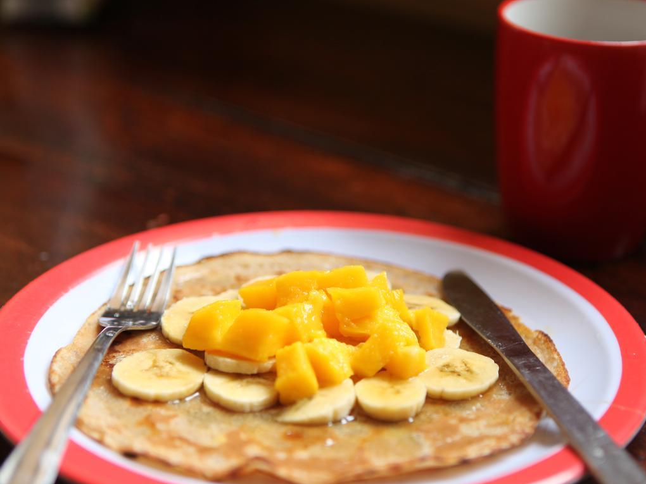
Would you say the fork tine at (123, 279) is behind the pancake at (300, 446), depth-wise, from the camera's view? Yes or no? yes
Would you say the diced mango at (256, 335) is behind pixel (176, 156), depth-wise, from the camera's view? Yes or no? no
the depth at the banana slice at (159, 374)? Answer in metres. That's 0.448m.
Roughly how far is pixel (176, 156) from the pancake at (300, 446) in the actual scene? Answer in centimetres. Somewhere around 30.3cm.
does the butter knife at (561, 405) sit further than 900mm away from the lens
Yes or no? no
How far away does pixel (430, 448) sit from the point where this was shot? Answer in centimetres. The depth is 42.0cm.
